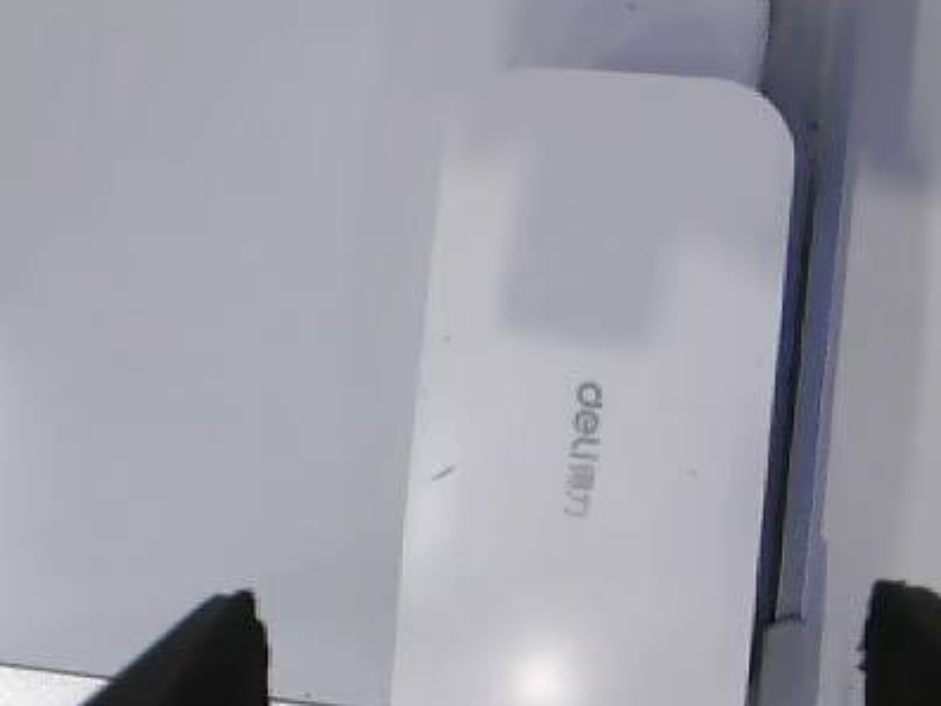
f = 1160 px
How far ahead along the tool axis is the blackboard at <138, 252> from the TCP?
[a] 140 mm [b] 204 mm
Answer: [a]
How far ahead along the tool axis is the eraser at <589, 451> from the TCP?
[a] 88 mm [b] 45 mm [c] 173 mm
Answer: [a]
Does the hand's line of travel pass the eraser at <589, 451> at a distance of 40 mm or less?
[a] Yes [b] No
Answer: [a]
In the wrist-mounted camera's picture, how far above or below the tool's aim does the blackboard at <138, 252> appear (mm)? Roughly is fine.
Answer: up by 4 mm
Identify whether the blackboard at <138, 252> is left or right of the gripper in the image.
[a] left [b] right
Answer: [a]
